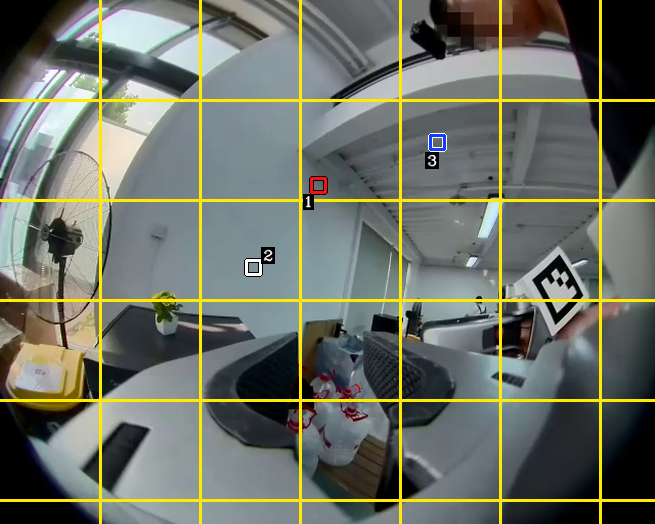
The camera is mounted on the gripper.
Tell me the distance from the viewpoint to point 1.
5.3 ft

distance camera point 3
3.7 ft

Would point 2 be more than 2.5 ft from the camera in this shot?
Yes

